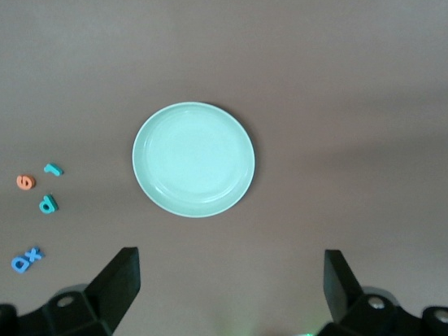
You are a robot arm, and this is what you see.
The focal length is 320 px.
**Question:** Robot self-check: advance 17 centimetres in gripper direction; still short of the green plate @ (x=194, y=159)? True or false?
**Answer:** true

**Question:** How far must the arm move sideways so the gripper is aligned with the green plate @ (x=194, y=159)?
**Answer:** left by 9.1 centimetres

